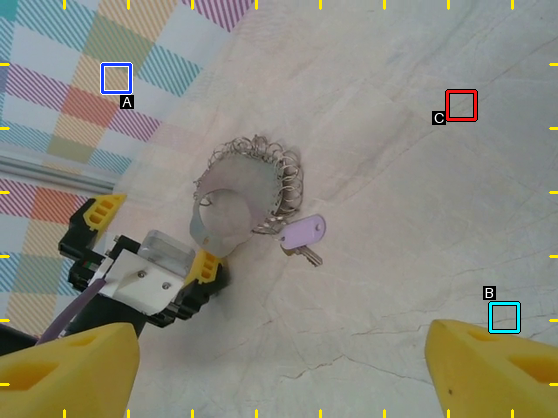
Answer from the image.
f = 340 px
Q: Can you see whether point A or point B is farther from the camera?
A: point A
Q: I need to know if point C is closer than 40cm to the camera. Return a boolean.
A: True
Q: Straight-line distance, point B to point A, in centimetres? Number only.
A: 65.8
